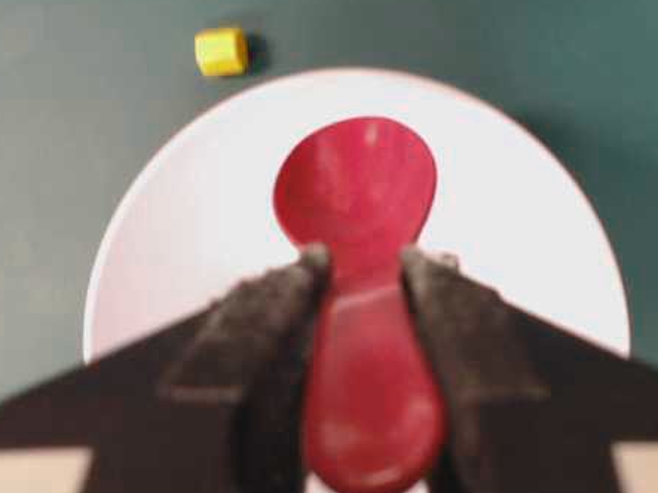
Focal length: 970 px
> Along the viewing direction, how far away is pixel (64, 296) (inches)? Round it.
14 inches
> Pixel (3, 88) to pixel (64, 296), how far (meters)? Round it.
0.08 meters
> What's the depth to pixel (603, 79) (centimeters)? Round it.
32 centimeters
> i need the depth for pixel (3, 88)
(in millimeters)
359 millimeters
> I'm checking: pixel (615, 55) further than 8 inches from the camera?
yes
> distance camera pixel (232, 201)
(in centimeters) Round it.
31 centimeters
